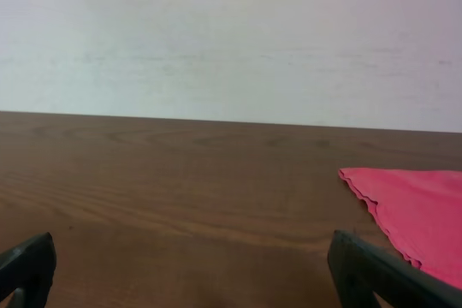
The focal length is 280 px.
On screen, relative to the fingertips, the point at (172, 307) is lower.
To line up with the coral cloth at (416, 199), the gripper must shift right.
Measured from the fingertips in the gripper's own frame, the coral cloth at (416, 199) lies 299 mm right, 138 mm down and 237 mm forward.
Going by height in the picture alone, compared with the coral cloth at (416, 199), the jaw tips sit lower.
